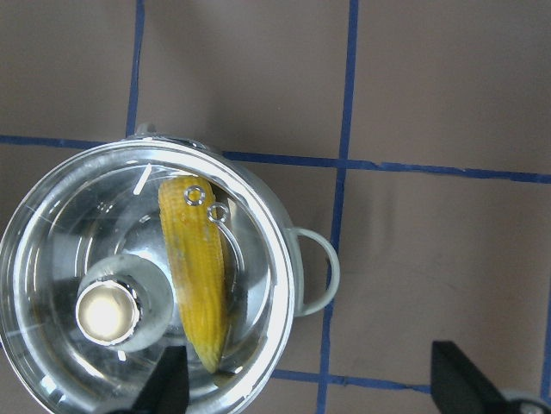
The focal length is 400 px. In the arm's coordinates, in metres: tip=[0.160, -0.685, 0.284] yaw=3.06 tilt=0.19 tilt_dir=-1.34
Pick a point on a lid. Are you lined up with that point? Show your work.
Lid: pixel (96, 284)
Spot straight below the gripper: (305, 291)
Gap right in the picture ≈ -0.134 m
Gap up in the picture ≈ 0.017 m
Picture right, in the arm's axes = (cos(yaw), sin(yaw)) = (cos(3.06), sin(3.06)) = (-0.997, 0.082)
Picture up, in the arm's axes = (-sin(yaw), cos(yaw)) = (-0.082, -0.997)
Move = gap right × picture right + gap up × picture up = -0.134 × (-0.997, 0.082) + 0.017 × (-0.082, -0.997) = (0.132, -0.028) m
Goal = tip + move = (0.160, -0.685) + (0.132, -0.028) = (0.292, -0.713) m
Distance to move = √(0.132² + (-0.028)²) = 0.135 m
Lined up (within 0.02 m)? 0.135 ≥ 0.02, so no
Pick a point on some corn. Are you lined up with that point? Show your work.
Corn: pixel (192, 237)
Spot straight below the gripper: (305, 291)
Gap right in the picture ≈ -0.099 m
Gap up in the picture ≈ 0.045 m
Picture right, in the arm's axes = (cos(yaw), sin(yaw)) = (cos(3.06), sin(3.06)) = (-0.997, 0.082)
Picture up, in the arm's axes = (-sin(yaw), cos(yaw)) = (-0.082, -0.997)
Move = gap right × picture right + gap up × picture up = -0.099 × (-0.997, 0.082) + 0.045 × (-0.082, -0.997) = (0.095, -0.053) m
Goal = tip + move = (0.160, -0.685) + (0.095, -0.053) = (0.255, -0.738) m
Distance to move = √(0.095² + (-0.053)²) = 0.109 m
Lined up (within 0.02 m)? 0.109 ≥ 0.02, so no
